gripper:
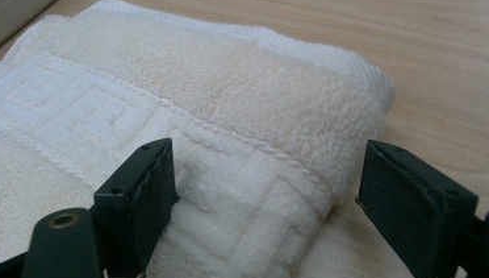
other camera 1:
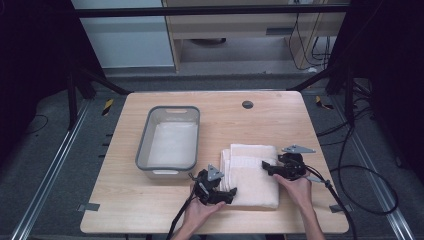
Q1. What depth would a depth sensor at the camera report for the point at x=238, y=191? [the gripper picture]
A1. About 3.4 in

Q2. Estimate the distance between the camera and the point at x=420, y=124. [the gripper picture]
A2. About 5.2 in

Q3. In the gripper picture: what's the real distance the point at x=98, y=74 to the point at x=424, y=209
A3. About 5.1 in

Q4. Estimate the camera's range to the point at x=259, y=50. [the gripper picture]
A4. About 4.4 in

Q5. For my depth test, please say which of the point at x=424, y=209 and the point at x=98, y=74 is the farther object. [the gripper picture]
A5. The point at x=98, y=74

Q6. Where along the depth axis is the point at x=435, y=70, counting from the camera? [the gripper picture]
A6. About 5.7 in

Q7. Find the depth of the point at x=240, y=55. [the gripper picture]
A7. About 4.4 in

